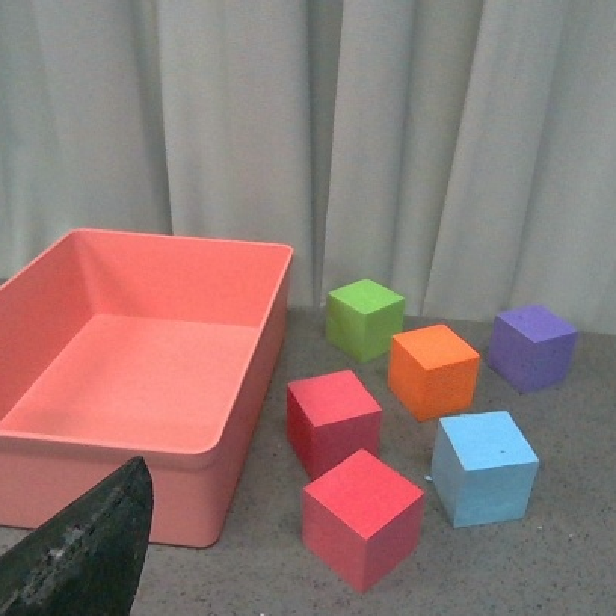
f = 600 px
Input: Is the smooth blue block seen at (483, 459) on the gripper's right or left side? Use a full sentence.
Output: With respect to the fingers, the smooth blue block seen at (483, 459) is located on the right.
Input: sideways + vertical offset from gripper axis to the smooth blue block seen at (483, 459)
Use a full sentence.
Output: The sideways and vertical offset from the gripper's axis to the smooth blue block seen at (483, 459) is 9.2 centimetres to the right and 20.5 centimetres down.
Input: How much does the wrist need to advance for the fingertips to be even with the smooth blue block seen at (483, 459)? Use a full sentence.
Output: Depth-wise, along the approach, the smooth blue block seen at (483, 459) lies in front of the fingers by 26.4 centimetres.
